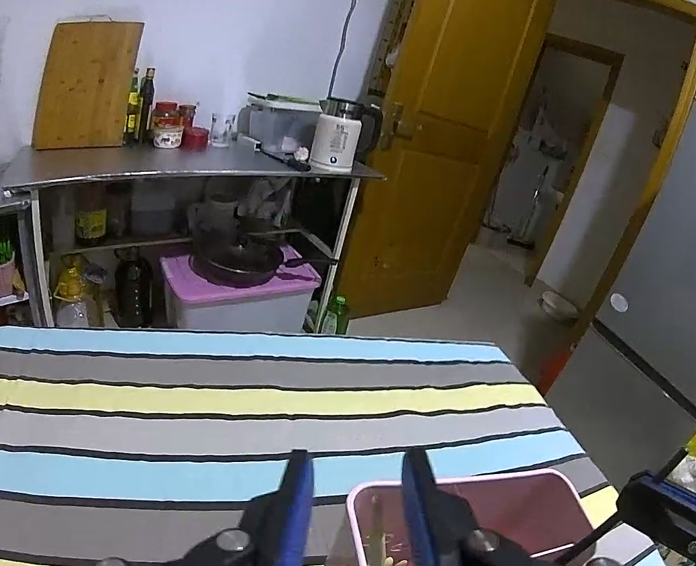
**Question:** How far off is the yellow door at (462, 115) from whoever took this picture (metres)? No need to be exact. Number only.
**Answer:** 1.6

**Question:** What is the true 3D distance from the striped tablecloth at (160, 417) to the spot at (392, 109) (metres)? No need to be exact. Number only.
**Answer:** 1.4

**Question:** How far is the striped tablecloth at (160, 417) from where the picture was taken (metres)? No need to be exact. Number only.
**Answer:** 0.3

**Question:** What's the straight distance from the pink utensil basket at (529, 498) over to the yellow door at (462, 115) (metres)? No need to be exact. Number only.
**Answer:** 1.7

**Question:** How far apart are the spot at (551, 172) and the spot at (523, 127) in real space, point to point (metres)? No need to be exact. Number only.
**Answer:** 0.6

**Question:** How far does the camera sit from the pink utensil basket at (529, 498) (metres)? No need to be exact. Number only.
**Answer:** 0.2

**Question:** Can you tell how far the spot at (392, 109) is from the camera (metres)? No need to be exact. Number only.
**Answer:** 1.4

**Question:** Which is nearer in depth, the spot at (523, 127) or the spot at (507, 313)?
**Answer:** spot at (507, 313)

